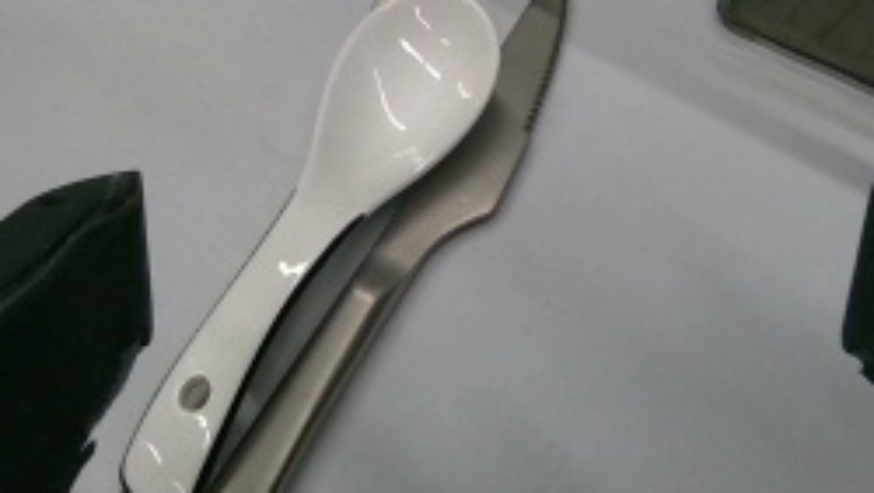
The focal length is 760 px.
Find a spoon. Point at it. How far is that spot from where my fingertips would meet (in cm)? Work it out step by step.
Where the fingertips would meet: pixel (478, 188), depth ~ 11.2 cm
Spoon: pixel (410, 78), depth ~ 19.1 cm
Ahead = object depth - fingertip depth = 19.1 - 11.2 = 7.9 cm
Right of the fingertips ~ -1.1 cm
Down from the fingertips ~ -2.3 cm
Total distance = sqrt(ahead**2 + right**2 + down**2) = sqrt(7.9**2 + (-1.1)**2 + (-2.3)**2) = 8.3 cm
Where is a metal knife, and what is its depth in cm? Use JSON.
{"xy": [449, 204], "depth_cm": 18.1}
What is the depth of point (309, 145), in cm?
20.0
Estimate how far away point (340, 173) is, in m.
0.174
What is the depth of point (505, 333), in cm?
15.8
